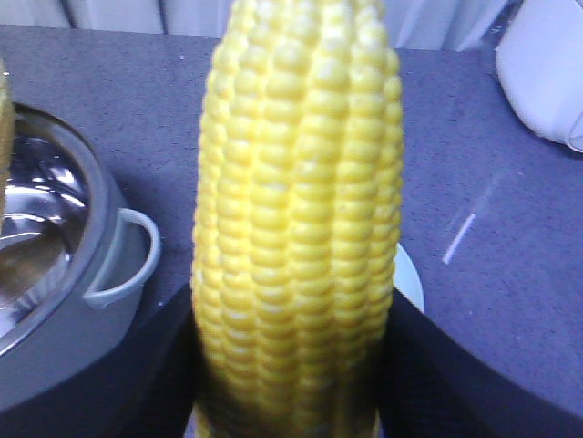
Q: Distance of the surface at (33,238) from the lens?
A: 423 millimetres.
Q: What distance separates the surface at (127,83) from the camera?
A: 592 millimetres.
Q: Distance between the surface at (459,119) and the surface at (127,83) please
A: 433 millimetres.
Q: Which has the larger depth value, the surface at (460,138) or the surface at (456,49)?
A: The surface at (456,49).
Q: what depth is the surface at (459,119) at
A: 591 millimetres.
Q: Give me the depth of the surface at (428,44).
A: 665 millimetres.
